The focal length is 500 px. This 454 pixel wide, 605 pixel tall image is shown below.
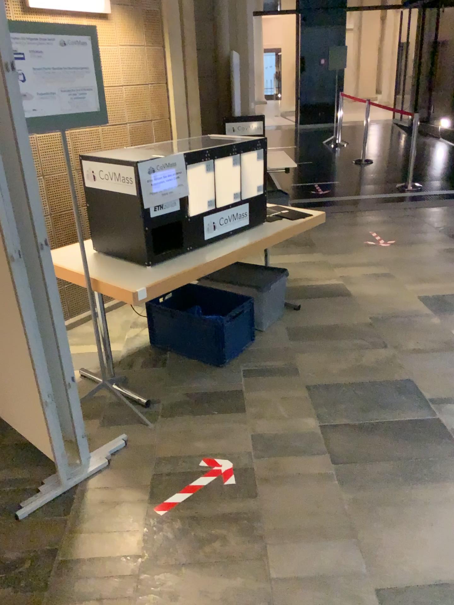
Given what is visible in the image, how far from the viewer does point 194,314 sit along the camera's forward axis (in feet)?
10.1

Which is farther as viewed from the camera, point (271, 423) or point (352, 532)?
point (271, 423)

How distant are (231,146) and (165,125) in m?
1.32

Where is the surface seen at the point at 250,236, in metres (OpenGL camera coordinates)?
(0.14, 0.35, -2.94)

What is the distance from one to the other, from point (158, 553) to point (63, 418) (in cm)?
73

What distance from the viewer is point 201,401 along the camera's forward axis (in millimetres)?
2676

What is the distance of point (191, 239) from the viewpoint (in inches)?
107

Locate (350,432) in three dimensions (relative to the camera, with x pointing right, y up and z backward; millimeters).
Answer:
(589, -649, -2383)

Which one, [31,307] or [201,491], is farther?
[201,491]

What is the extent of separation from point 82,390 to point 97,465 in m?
0.64

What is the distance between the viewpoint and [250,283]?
3.37m

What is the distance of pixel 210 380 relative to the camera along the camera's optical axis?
9.41ft

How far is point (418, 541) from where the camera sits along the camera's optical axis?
1.81m

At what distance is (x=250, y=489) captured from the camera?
2076 millimetres

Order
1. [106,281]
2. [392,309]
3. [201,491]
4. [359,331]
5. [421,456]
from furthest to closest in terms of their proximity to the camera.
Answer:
[392,309] > [359,331] > [106,281] > [421,456] > [201,491]

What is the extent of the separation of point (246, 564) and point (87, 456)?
0.87 meters

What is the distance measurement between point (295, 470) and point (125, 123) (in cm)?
268

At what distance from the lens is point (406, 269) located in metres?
4.32

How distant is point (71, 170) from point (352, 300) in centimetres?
220

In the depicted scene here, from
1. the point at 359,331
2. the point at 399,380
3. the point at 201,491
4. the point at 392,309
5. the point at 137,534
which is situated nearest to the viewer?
the point at 137,534

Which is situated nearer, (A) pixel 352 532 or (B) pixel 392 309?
(A) pixel 352 532

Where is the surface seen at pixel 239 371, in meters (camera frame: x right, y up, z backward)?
(0.08, -0.44, -2.95)

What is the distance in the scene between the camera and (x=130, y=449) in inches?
92.6
